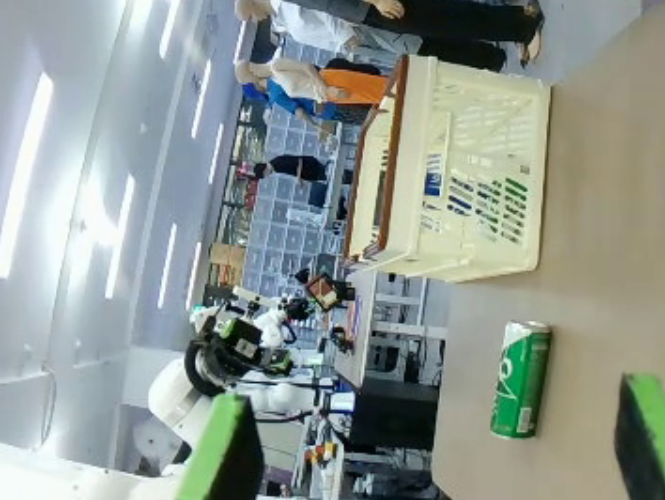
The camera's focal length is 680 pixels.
Question: For a two-finger grasp, how wide is the green can at pixel (521, 376) in cm? Reply in plain English.
Answer: 5.2 centimeters, roughly.

Question: how far is the green can at pixel (521, 376) from the basket at pixel (461, 171) in real life
Answer in cm. Reply in plain English.
Answer: It's about 25.9 centimeters.

Question: distance from camera to the green can at pixel (521, 376) in cm? Reply in plain English.
Answer: It's 73.5 centimeters away.

